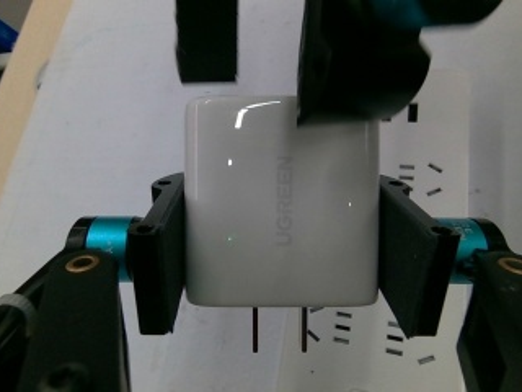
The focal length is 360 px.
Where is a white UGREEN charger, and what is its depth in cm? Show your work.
Location: (281, 177)
Edges: (281, 97), (281, 304)
Size in pixels = 304 − 97 = 207 px
True size ≈ 4.5 cm
Distance from the camera = focal length × true size ÷ size in pixels = 360 × 4.5 ÷ 207 = 7.8 cm
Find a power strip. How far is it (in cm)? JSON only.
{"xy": [361, 358], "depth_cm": 17.5}
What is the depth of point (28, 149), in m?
0.332
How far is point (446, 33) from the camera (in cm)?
24.4
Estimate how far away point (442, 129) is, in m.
0.197
